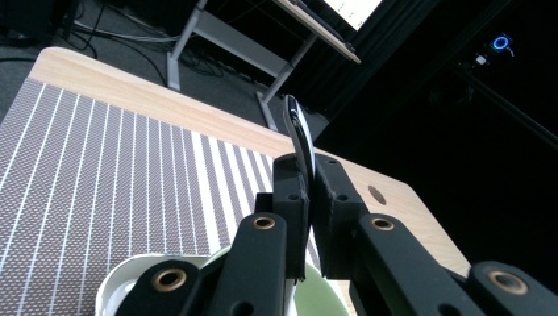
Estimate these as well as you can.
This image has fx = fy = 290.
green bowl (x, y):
[319, 300]
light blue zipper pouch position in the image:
Light blue zipper pouch not found
